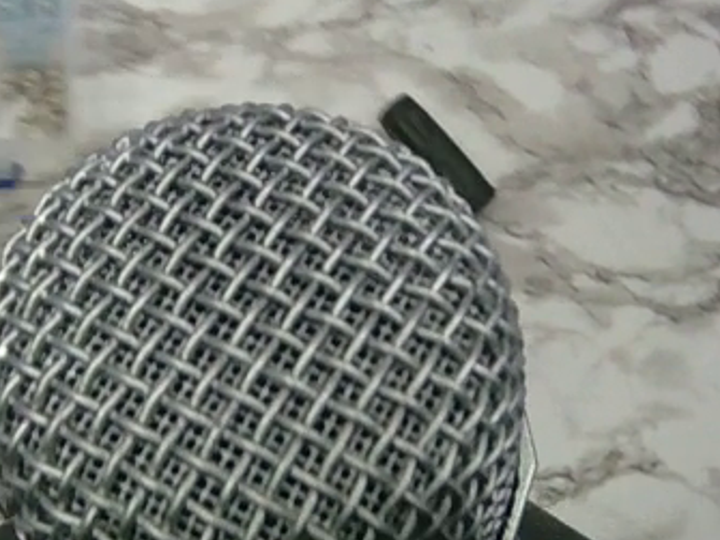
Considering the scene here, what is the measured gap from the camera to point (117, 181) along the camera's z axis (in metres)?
0.082

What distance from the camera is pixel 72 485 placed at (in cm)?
7.3

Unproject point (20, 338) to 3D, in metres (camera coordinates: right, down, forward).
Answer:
(-0.032, 0.006, 0.077)

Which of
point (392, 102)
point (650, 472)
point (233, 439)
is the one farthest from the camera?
point (392, 102)

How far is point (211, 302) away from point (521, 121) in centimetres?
42.5

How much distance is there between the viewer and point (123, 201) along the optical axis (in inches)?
3.21

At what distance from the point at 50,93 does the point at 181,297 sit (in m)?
0.395

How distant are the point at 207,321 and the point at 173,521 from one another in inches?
0.71

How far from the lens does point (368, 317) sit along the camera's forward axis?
0.078 metres

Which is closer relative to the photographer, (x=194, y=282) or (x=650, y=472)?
(x=194, y=282)

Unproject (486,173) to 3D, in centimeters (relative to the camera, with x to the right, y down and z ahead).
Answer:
(6.8, -5.2, 46.5)

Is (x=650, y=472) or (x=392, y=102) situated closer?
(x=650, y=472)

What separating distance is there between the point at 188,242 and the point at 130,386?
0.015m

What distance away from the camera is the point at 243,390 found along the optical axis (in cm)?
7.5

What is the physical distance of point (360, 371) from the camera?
76 mm

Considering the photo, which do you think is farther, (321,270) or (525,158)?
(525,158)

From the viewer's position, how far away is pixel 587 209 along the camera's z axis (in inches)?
18.43

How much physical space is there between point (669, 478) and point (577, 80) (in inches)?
8.96

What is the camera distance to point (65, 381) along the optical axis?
2.97 inches

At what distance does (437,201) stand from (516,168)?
39.5 cm

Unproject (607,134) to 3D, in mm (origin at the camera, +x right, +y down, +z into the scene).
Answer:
(139, -76, 487)

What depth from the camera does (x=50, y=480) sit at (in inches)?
2.91

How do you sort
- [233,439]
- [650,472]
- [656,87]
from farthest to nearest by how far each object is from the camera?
[656,87] > [650,472] > [233,439]
